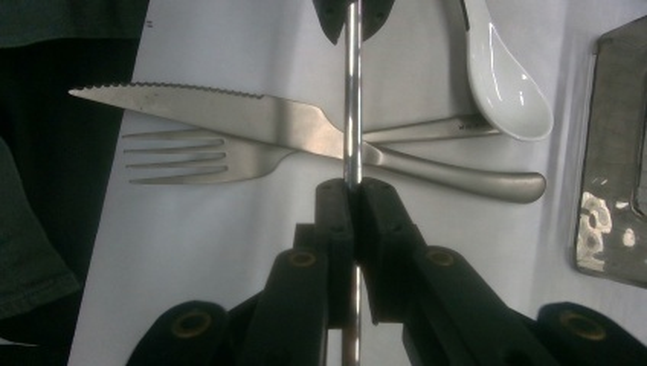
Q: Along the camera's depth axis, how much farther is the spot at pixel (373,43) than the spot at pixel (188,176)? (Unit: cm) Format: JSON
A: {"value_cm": 2.7}
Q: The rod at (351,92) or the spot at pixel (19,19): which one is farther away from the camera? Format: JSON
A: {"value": "spot at pixel (19,19)"}
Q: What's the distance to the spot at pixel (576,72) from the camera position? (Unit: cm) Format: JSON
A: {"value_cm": 20.4}
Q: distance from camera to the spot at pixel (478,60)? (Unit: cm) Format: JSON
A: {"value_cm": 17.5}
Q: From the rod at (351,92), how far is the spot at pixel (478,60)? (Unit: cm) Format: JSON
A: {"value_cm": 11.9}
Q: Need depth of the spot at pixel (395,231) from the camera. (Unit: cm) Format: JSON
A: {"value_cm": 7.2}
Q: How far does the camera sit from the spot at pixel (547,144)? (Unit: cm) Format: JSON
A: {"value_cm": 19.7}
